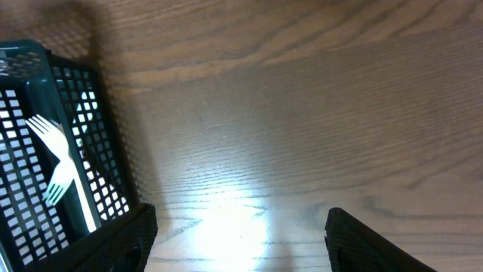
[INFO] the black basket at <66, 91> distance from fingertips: 24.7 centimeters
